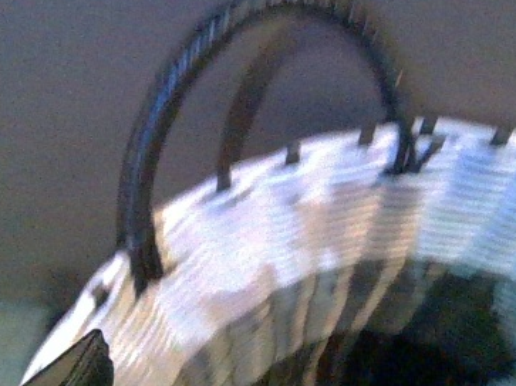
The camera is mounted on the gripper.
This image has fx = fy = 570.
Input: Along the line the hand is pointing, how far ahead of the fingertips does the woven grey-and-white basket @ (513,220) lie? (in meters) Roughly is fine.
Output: 0.18 m
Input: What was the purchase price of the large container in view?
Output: The price of the container cannot be determined from the photo.
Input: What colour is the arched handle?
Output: Black
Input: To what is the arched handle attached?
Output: The rim of the basket
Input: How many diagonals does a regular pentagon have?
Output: Five diagonals
